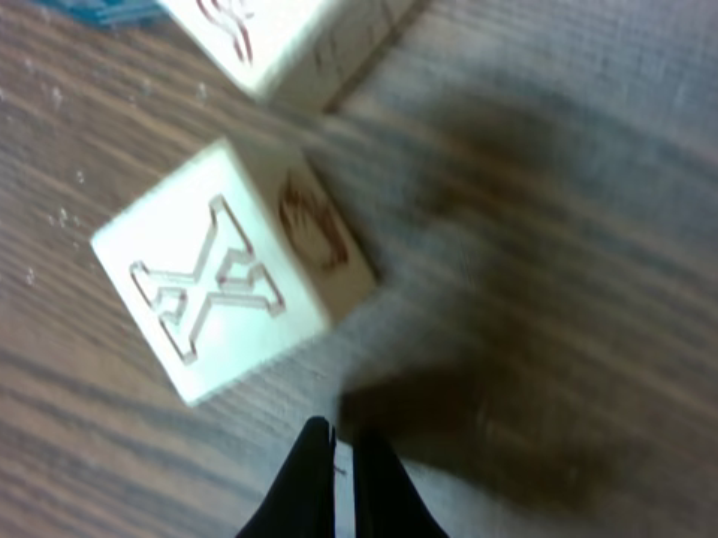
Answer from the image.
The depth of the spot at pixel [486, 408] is 9 centimeters.
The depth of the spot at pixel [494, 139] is 9 centimeters.
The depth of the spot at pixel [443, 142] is 9 centimeters.
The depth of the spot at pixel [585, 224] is 8 centimeters.
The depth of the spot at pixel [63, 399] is 12 centimeters.
